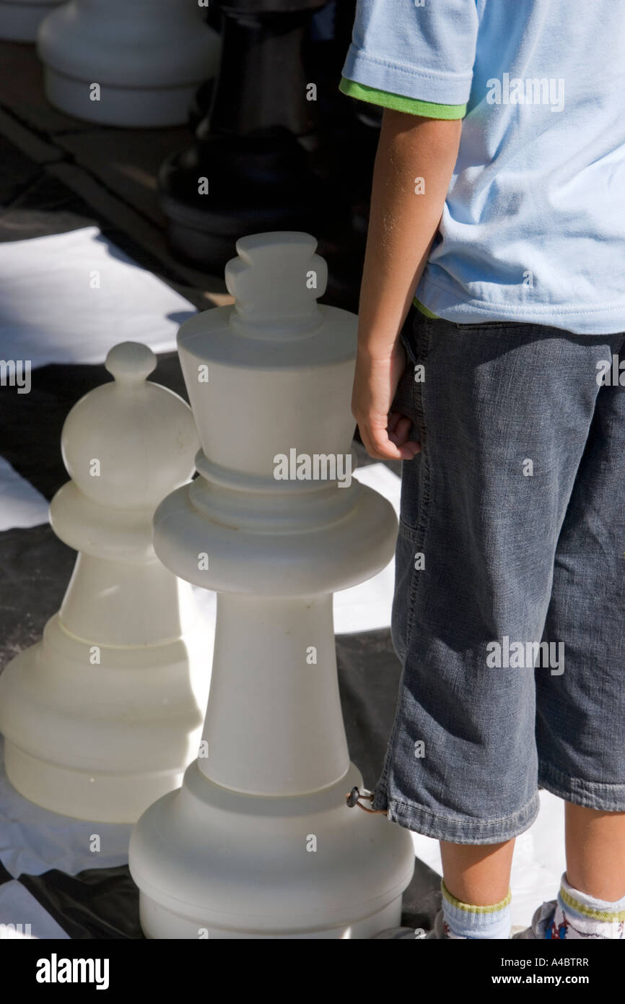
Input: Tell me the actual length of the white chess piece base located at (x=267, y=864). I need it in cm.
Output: 27.0 centimetres
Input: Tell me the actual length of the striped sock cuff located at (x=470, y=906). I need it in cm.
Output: 6.1 centimetres
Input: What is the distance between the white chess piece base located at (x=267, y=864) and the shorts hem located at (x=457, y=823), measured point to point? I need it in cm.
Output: 20.5 centimetres
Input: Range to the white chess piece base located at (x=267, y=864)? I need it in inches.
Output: 78.6 inches
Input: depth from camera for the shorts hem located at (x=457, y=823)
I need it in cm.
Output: 190.7 centimetres
